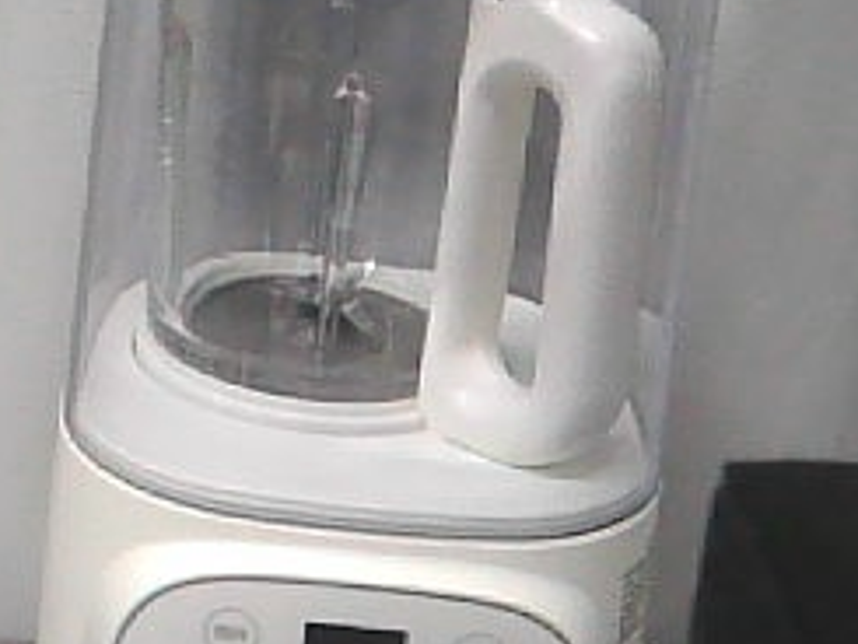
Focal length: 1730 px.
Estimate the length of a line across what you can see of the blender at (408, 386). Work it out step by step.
Actual size ~ 19.8 cm
Edge pixels: (72, 349), (663, 415)
Apparent size = sqrt((663 - 72)**2 + (415 - 349)**2) = 595 px
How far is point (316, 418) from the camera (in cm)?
54.4
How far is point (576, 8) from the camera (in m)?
0.505
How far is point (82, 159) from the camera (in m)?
0.664
